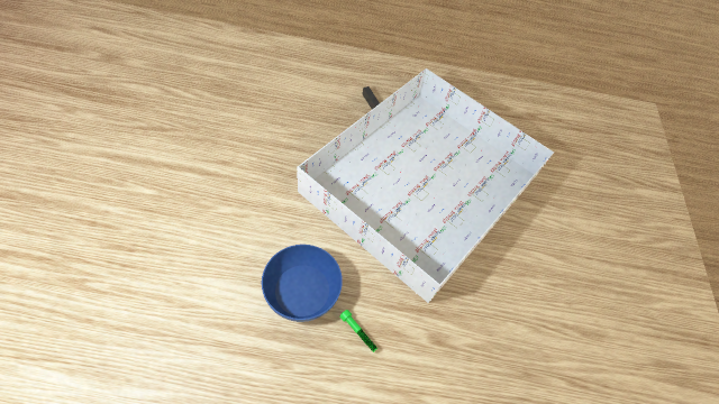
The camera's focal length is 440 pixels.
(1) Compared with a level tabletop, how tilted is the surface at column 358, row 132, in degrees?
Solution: 90°
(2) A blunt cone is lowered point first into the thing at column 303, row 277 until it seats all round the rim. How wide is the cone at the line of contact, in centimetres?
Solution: 10.6 cm
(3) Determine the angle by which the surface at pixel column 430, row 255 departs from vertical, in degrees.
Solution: 90°
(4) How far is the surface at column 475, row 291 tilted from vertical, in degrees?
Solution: 90°
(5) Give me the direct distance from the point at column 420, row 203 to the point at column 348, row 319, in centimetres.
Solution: 23.4 cm
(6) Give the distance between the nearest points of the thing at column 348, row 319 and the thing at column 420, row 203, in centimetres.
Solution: 9.1 cm
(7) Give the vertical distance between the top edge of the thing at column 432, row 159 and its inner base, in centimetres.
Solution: 6.6 cm
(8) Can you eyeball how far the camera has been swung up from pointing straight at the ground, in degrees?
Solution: 33°
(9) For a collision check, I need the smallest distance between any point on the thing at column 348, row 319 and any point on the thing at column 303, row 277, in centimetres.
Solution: 1.7 cm
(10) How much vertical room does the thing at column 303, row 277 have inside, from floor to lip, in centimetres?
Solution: 3.7 cm
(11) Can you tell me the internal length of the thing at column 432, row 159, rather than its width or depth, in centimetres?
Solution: 32.4 cm
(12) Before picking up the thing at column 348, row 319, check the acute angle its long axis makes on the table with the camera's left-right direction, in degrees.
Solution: 49°
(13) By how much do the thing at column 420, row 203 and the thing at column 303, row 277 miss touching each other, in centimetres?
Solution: 5.9 cm
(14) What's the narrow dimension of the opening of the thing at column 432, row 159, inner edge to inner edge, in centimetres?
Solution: 26.9 cm
